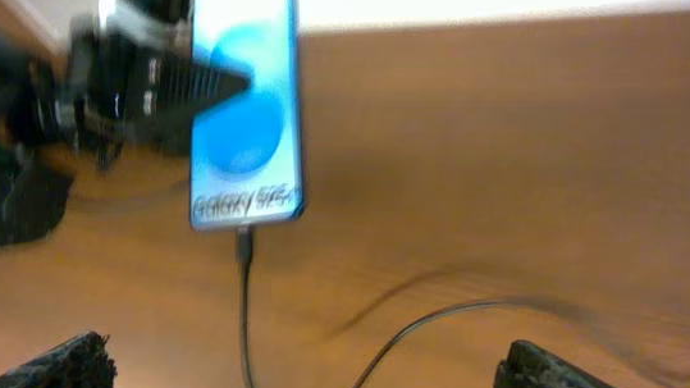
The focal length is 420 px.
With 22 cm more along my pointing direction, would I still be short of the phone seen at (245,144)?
nope
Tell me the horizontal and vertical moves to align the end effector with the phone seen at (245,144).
left 3.8 cm / up 0.2 cm
